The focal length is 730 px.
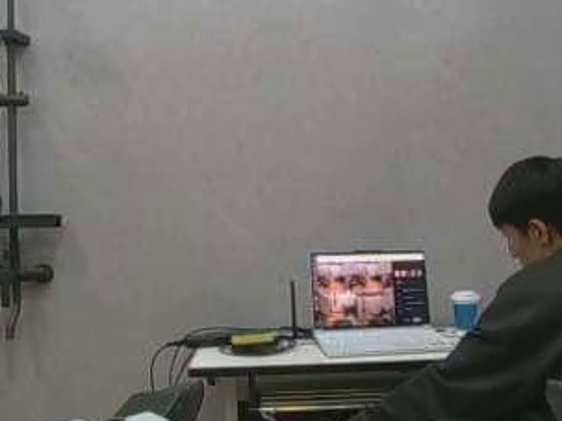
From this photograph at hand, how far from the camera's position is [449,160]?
2321 millimetres

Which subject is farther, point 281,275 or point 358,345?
point 281,275

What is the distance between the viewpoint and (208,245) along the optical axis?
2311 millimetres

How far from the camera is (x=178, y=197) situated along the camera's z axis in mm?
2312

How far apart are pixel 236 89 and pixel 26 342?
1019 millimetres

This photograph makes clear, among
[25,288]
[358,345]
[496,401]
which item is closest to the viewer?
[496,401]

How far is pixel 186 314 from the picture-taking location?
2307 mm

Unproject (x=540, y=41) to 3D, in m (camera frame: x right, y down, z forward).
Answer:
(0.854, -0.555, 2.327)

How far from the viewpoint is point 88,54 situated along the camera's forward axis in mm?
2315

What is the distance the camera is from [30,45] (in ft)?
7.595

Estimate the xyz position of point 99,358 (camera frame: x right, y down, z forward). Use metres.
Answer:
(-0.561, 0.464, 2.302)

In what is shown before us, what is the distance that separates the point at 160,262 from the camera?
2.308 meters

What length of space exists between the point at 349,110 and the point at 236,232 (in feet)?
1.740

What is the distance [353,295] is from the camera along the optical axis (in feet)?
6.920

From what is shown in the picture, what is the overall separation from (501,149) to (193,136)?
3.249 feet

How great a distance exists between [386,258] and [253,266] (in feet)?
1.431

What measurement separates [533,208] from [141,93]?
136.7 centimetres

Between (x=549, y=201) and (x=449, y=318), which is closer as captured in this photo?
(x=549, y=201)

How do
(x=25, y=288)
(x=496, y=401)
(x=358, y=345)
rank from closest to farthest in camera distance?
(x=496, y=401), (x=358, y=345), (x=25, y=288)

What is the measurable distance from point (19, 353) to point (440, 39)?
165.5 cm

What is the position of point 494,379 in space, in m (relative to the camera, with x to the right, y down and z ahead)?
(0.381, 0.302, 1.260)

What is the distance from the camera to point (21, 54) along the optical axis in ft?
7.593

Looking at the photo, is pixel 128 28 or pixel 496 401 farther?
pixel 128 28
